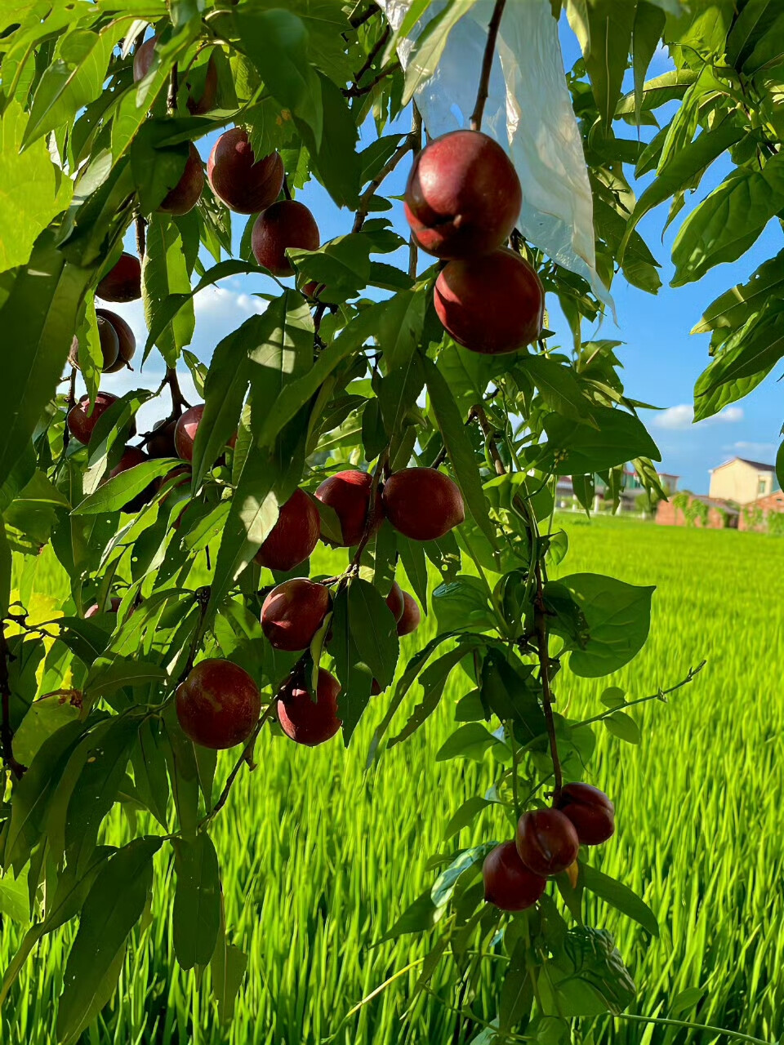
**narrower than 4 cm, the ripe red peach @ x=462, y=196?
(a) No (b) Yes**
a

**Length of the straight line joining the ripe red peach @ x=462, y=196 and the green leaf @ x=458, y=446?
(a) 27 cm (b) 14 cm**
b

**Please report the distance between the lens and the green leaf @ x=458, y=446.
(a) 540 cm (b) 68 cm (c) 136 cm (d) 271 cm**
b

